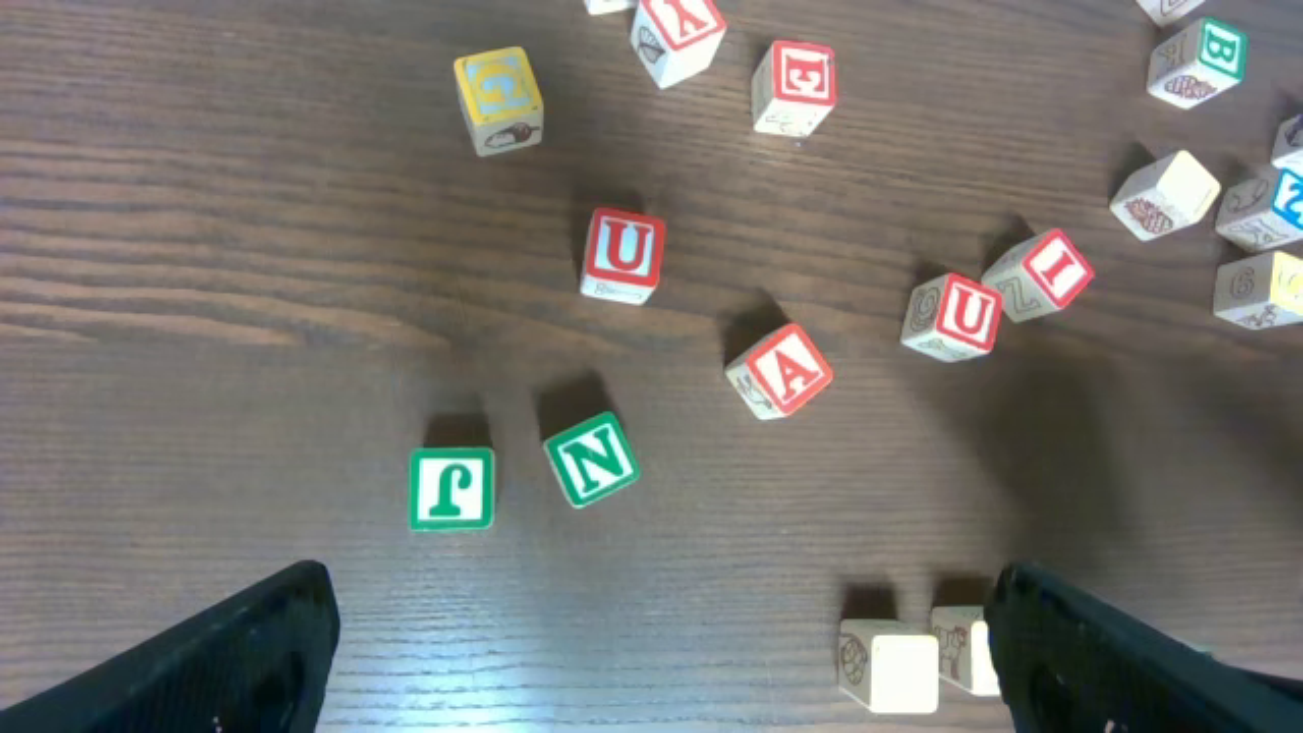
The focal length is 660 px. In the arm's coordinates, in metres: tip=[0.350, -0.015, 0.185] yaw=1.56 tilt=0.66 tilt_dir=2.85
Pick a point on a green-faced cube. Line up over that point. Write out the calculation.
Green-faced cube: at (591, 455)
Going straight down, the gripper lands at: (558, 525)
Gap right in the picture ≈ 0.010 m
Gap up in the picture ≈ 0.029 m
Picture right, in the arm's axes = (cos(yaw), sin(yaw)) = (cos(1.56), sin(1.56)) = (0.011, 1.000)
Picture up, in the arm's axes = (-sin(yaw), cos(yaw)) = (-1.000, 0.011)
Move = gap right × picture right + gap up × picture up = 0.010 × (0.011, 1.000) + 0.029 × (-1.000, 0.011) = (-0.029, 0.010) m
Target = tip + move = (0.350, -0.015) + (-0.029, 0.010) = (0.321, -0.005) m
Length of the move = √((-0.029)² + 0.010²) = 0.031 m
Lined up already (within 0.02 m)? 0.031 ≥ 0.02, so no
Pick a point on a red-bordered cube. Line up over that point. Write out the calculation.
Red-bordered cube: at (951, 316)
Going straight down, the gripper lands at: (558, 525)
Gap right in the picture ≈ 0.170 m
Gap up in the picture ≈ 0.093 m
Picture right, in the arm's axes = (cos(yaw), sin(yaw)) = (cos(1.56), sin(1.56)) = (0.011, 1.000)
Picture up, in the arm's axes = (-sin(yaw), cos(yaw)) = (-1.000, 0.011)
Move = gap right × picture right + gap up × picture up = 0.170 × (0.011, 1.000) + 0.093 × (-1.000, 0.011) = (-0.091, 0.171) m
Target = tip + move = (0.350, -0.015) + (-0.091, 0.171) = (0.259, 0.156) m
Length of the move = √((-0.091)² + 0.171²) = 0.194 m
Lined up already (within 0.02 m)? 0.194 ≥ 0.02, so no
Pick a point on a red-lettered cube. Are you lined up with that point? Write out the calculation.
Red-lettered cube: at (780, 373)
Going straight down, the gripper lands at: (558, 525)
Gap right in the picture ≈ 0.088 m
Gap up in the picture ≈ 0.064 m
Picture right, in the arm's axes = (cos(yaw), sin(yaw)) = (cos(1.56), sin(1.56)) = (0.011, 1.000)
Picture up, in the arm's axes = (-sin(yaw), cos(yaw)) = (-1.000, 0.011)
Move = gap right × picture right + gap up × picture up = 0.088 × (0.011, 1.000) + 0.064 × (-1.000, 0.011) = (-0.063, 0.089) m
Target = tip + move = (0.350, -0.015) + (-0.063, 0.089) = (0.287, 0.074) m
Length of the move = √((-0.063)² + 0.089²) = 0.109 m
Lined up (within 0.02 m)? 0.109 ≥ 0.02, so no
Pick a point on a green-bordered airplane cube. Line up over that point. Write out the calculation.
Green-bordered airplane cube: at (1202, 58)
Going straight down, the gripper lands at: (558, 525)
Gap right in the picture ≈ 0.331 m
Gap up in the picture ≈ 0.245 m
Picture right, in the arm's axes = (cos(yaw), sin(yaw)) = (cos(1.56), sin(1.56)) = (0.011, 1.000)
Picture up, in the arm's axes = (-sin(yaw), cos(yaw)) = (-1.000, 0.011)
Move = gap right × picture right + gap up × picture up = 0.331 × (0.011, 1.000) + 0.245 × (-1.000, 0.011) = (-0.241, 0.334) m
Target = tip + move = (0.350, -0.015) + (-0.241, 0.334) = (0.109, 0.319) m
Length of the move = √((-0.241)² + 0.334²) = 0.412 m
Lined up already (within 0.02 m)? 0.412 ≥ 0.02, so no
